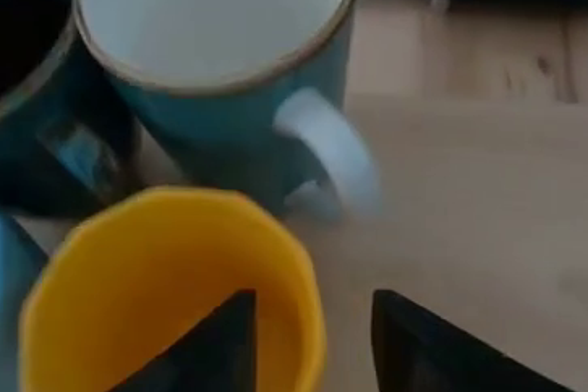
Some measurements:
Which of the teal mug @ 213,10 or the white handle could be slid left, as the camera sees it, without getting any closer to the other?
the teal mug
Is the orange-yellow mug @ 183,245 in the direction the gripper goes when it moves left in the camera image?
yes
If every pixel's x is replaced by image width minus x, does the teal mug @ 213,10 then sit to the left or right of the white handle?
right
